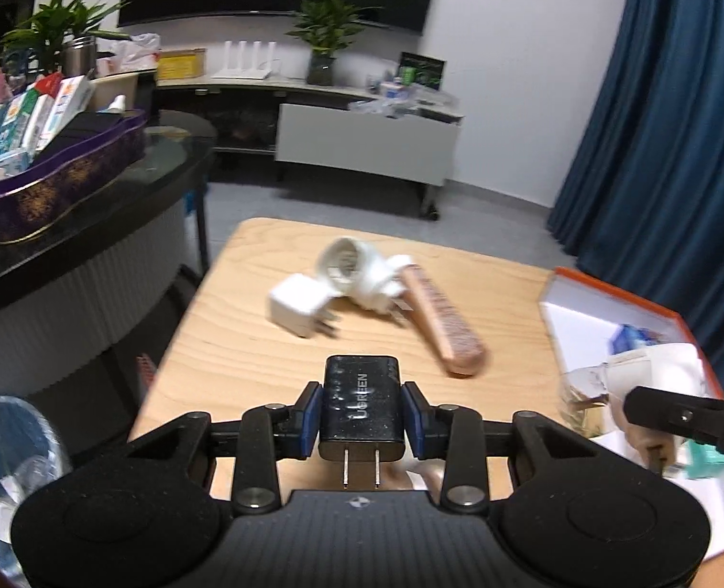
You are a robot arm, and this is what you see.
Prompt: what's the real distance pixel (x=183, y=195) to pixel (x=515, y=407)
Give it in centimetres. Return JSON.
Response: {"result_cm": 41.3}

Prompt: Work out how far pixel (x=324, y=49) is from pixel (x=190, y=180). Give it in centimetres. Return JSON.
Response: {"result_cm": 106.9}

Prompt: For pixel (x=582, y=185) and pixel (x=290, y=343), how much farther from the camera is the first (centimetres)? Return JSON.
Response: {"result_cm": 115.4}

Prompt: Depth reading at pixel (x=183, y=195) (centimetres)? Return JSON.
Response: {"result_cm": 37.6}

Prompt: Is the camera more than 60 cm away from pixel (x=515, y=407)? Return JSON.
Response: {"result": false}

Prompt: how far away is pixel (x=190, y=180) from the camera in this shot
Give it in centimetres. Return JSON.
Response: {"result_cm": 38.4}

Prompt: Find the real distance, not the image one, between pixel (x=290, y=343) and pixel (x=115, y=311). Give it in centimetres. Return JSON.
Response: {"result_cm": 28.7}

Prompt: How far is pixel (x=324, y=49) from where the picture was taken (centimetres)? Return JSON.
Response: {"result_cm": 110.8}

